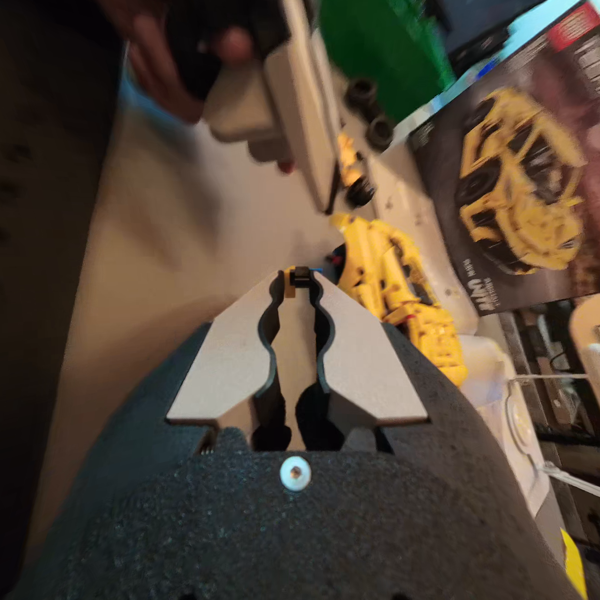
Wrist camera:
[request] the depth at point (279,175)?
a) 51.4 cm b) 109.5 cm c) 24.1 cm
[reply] c
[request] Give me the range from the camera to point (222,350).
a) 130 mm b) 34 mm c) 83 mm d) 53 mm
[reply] c
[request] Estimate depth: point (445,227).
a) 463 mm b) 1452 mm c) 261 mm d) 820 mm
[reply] a
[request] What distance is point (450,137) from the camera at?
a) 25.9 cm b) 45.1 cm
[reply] b
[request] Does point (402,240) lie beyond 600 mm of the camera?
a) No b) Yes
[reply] a
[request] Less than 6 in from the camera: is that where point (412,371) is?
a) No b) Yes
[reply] b
